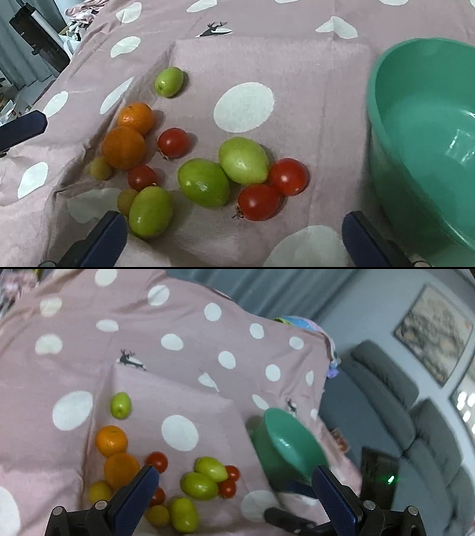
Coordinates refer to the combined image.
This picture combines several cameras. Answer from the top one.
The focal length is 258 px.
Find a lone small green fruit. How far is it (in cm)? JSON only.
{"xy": [168, 81], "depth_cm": 31.0}
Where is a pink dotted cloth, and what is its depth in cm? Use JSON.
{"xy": [320, 5], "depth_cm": 39.2}
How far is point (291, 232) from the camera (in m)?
0.172
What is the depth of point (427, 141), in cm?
19.3
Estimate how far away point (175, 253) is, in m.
0.174
